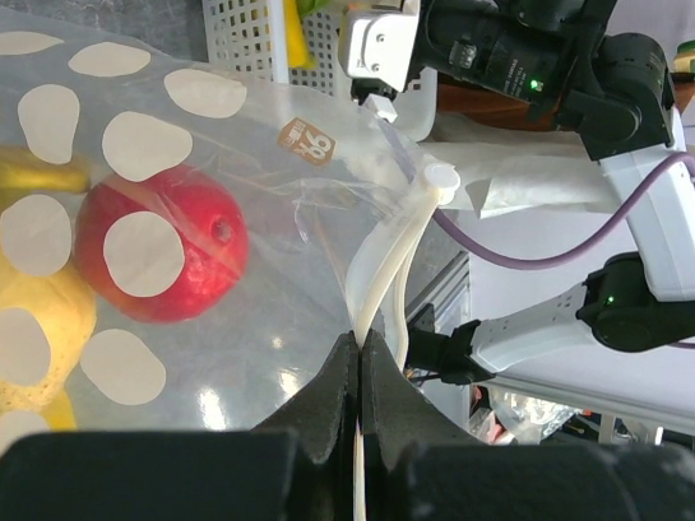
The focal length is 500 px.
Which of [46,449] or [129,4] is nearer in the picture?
[46,449]

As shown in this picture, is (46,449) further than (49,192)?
No

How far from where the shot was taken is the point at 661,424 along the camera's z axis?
910mm

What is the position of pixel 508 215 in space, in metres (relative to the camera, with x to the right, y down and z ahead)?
(0.310, -0.086, 0.956)

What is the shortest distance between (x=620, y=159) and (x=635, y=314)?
0.178 meters

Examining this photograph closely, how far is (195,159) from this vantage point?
0.679ft

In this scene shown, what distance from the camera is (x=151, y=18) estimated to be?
1.194ft

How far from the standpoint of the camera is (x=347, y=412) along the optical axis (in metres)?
0.086

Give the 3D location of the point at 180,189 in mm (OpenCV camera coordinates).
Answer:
(-66, -28, 202)

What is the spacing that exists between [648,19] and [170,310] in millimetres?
820

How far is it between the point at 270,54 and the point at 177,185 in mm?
165

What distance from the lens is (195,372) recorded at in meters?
0.184

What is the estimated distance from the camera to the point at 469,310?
1078 mm

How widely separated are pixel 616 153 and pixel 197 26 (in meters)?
0.341

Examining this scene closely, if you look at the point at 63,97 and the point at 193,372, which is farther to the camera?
the point at 63,97

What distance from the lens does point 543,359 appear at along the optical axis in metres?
1.009

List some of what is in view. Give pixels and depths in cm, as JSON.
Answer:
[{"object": "red fruit", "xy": [216, 249], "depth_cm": 19.9}]

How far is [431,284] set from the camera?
0.886 meters
